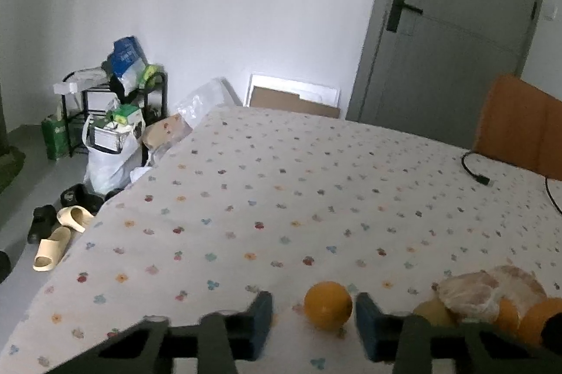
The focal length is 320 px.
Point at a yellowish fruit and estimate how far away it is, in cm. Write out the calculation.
Position in the image: (327, 300)
Edges: (328, 281), (328, 330)
Span in pixels = 330 - 281 = 49 px
Actual span ~ 2.5 cm
Distance = focal length * actual span / span in pixels = 320 * 2.5 / 49 = 16.3 cm
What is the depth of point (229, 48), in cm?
140.1
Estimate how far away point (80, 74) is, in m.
1.233
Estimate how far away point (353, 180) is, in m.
0.305
